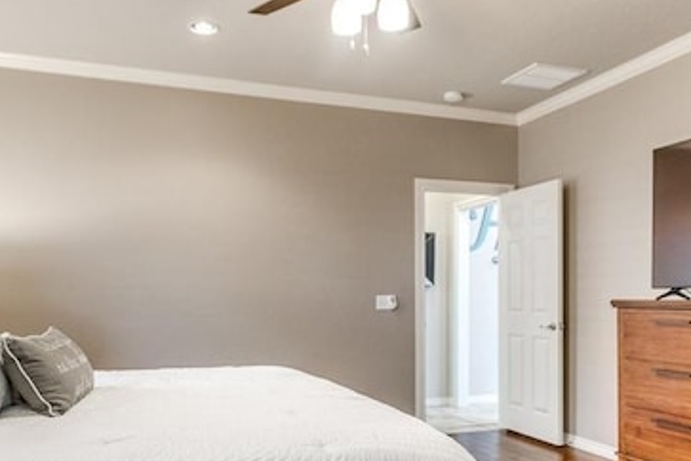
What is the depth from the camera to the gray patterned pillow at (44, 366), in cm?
187.0
